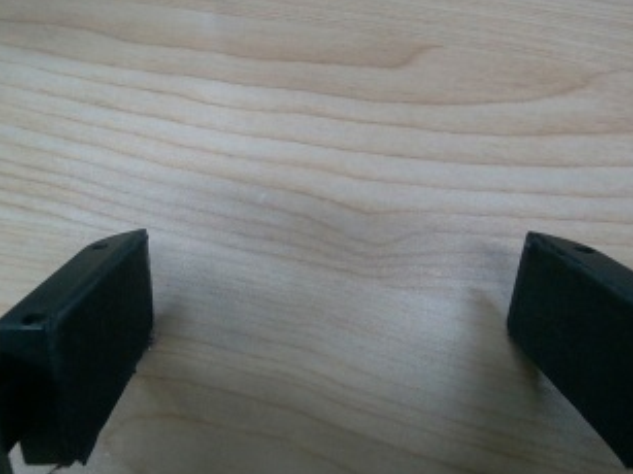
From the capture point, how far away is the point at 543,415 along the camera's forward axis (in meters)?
0.094

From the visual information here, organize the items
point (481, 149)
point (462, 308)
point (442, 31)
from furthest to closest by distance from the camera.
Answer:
point (442, 31)
point (481, 149)
point (462, 308)

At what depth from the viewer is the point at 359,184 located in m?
0.119

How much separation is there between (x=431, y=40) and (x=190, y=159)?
87 millimetres

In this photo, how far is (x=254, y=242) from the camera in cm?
10.9

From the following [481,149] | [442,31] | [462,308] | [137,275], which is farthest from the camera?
[442,31]

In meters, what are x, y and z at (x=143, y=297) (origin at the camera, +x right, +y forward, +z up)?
(-0.033, 0.082, -0.011)

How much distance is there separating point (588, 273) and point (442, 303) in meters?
0.035

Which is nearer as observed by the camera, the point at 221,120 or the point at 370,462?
the point at 370,462

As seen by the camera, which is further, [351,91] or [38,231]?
[351,91]

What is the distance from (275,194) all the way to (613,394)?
80 millimetres

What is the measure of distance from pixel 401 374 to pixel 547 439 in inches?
1.20

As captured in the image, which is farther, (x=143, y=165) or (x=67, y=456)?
(x=143, y=165)

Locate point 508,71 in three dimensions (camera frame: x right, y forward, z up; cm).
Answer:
(5.8, 14.1, 5.1)

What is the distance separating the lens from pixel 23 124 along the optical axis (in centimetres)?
12.3

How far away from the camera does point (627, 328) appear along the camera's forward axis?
0.066m

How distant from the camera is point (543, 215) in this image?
0.117 metres

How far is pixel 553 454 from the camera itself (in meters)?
0.091

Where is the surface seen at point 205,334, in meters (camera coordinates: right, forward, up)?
(-0.025, 0.098, -0.022)

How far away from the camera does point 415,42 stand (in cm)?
14.6

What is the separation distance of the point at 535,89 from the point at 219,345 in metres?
0.117

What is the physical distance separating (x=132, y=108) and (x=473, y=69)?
0.340ft

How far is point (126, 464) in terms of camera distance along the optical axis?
0.085 metres
